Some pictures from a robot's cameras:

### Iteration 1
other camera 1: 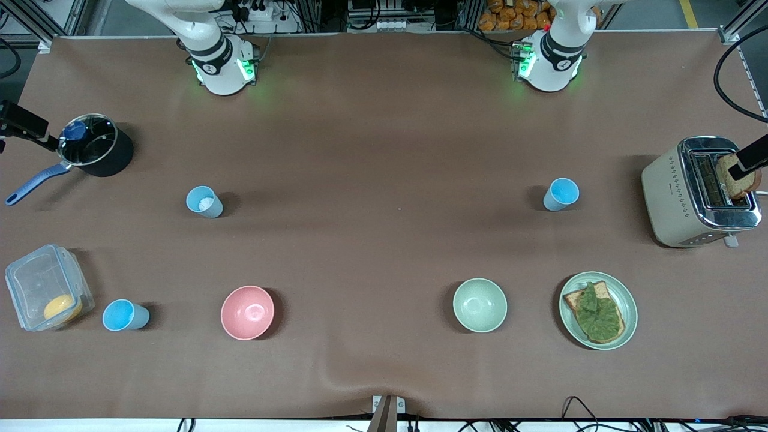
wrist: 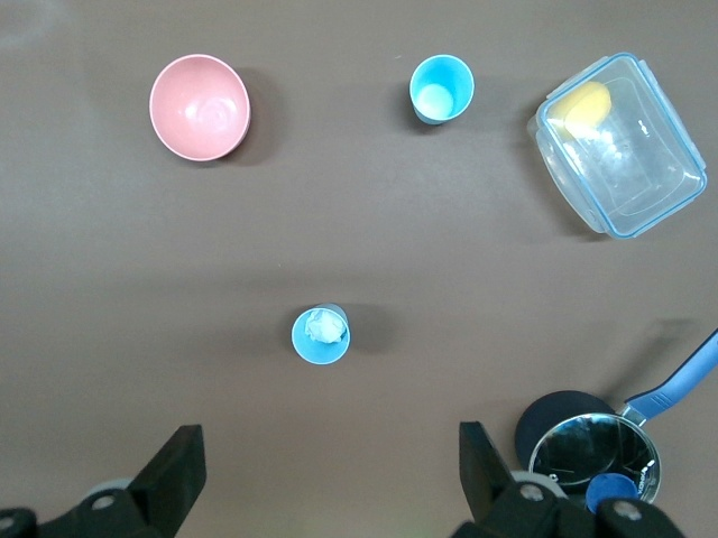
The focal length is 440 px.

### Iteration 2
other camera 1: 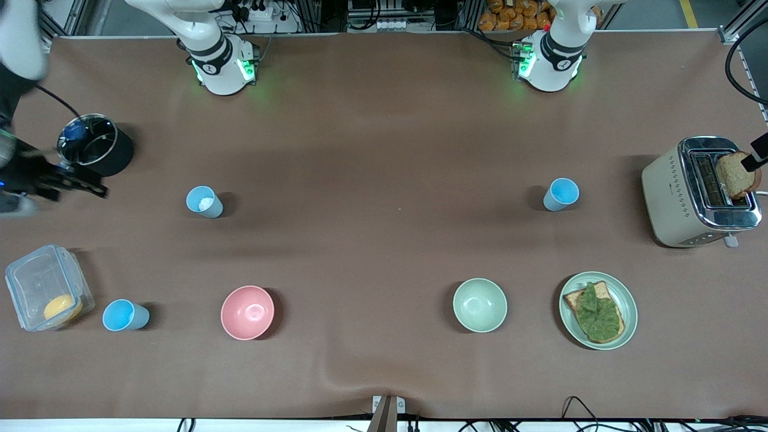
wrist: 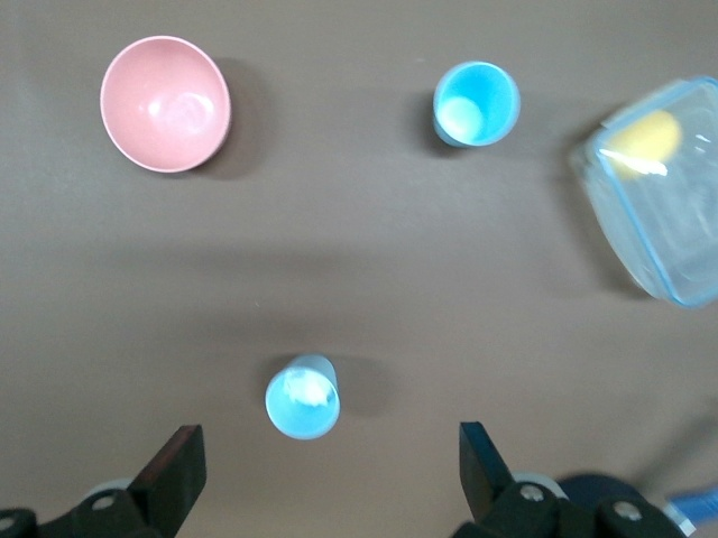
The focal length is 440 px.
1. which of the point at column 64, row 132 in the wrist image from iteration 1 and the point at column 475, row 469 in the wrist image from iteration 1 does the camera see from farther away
the point at column 64, row 132 in the wrist image from iteration 1
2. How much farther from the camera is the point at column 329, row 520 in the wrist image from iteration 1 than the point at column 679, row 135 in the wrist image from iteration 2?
268 millimetres
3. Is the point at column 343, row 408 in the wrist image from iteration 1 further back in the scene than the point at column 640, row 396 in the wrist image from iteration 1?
yes
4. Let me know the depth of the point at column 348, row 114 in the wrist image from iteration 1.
roughly 607 millimetres
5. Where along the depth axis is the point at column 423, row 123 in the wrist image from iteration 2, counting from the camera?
roughly 489 millimetres
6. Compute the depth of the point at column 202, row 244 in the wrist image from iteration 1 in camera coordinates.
roughly 646 millimetres
